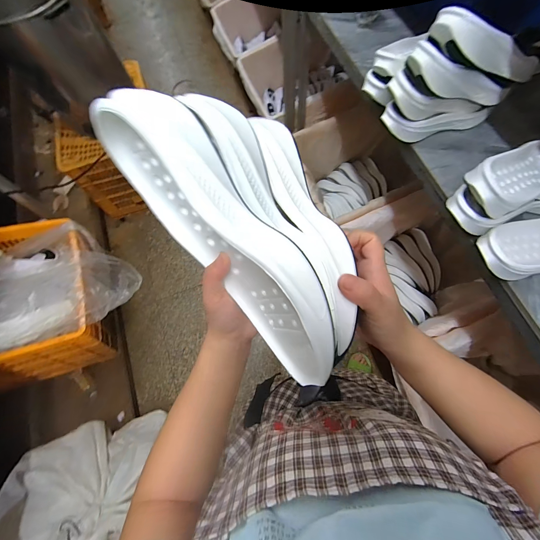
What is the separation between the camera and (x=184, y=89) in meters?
2.164

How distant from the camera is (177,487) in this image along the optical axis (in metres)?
0.290

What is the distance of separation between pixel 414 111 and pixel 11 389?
1.565 metres

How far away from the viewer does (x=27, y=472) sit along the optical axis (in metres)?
0.957

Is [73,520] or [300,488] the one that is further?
[73,520]

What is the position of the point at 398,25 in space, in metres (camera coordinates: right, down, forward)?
(0.346, -0.649, 0.699)

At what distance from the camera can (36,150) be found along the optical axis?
1.895m

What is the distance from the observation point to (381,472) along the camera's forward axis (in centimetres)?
19.6

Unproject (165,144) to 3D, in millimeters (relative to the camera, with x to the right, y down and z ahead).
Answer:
(-78, -96, 216)

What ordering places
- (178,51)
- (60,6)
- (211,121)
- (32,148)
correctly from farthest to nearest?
(178,51) > (32,148) > (60,6) > (211,121)

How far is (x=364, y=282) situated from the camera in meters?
0.223

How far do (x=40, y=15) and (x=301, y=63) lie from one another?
0.890 metres

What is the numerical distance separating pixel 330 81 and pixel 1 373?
192.4cm

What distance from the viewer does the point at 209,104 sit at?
270 millimetres

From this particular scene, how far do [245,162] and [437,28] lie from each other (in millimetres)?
399

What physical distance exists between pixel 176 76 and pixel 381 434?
8.775 feet

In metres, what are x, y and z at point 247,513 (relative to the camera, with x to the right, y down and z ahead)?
(-0.014, 0.171, 0.196)

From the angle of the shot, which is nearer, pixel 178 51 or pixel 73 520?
pixel 73 520

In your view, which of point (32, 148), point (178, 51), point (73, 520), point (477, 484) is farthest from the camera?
point (178, 51)

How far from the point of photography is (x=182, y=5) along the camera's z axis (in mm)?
2036

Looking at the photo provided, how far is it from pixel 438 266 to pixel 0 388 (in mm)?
1750

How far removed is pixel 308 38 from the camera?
87.6 centimetres

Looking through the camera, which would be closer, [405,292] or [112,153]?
[112,153]
